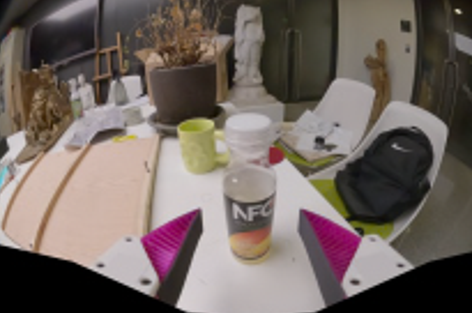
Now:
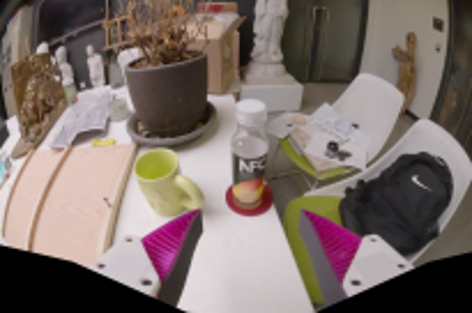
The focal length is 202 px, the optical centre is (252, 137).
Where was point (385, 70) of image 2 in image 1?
[359, 80]
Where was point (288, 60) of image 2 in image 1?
[268, 83]
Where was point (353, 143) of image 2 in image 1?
[337, 139]
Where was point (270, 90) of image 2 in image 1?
[254, 111]
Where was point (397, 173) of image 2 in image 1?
[378, 146]
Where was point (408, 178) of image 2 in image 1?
[389, 146]
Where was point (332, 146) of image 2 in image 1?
[319, 141]
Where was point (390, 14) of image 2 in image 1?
[359, 27]
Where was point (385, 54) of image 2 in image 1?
[358, 65]
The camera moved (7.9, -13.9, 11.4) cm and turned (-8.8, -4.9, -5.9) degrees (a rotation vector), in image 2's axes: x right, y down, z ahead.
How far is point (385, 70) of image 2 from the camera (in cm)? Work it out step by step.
In image 1: (359, 80)
Lens distortion: too large to triangulate
Estimated depth ≈ 281.8 cm
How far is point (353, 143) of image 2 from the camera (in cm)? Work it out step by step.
In image 1: (337, 139)
Lens distortion: too large to triangulate
Estimated depth ≈ 96.7 cm
